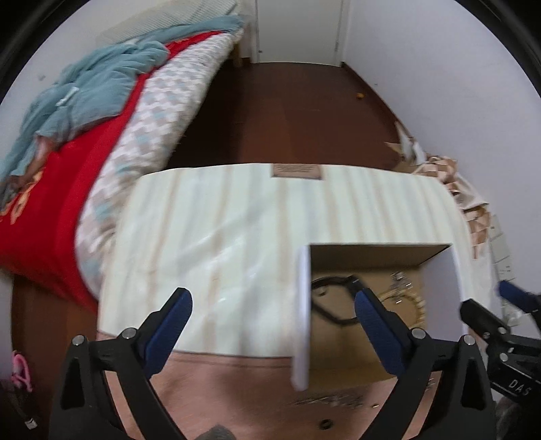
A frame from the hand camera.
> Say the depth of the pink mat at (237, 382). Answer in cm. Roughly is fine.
17
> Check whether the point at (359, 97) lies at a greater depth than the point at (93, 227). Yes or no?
yes
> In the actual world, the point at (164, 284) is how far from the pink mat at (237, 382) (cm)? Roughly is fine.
14
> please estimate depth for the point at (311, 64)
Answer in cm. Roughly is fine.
157
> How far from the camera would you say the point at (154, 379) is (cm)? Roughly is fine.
16
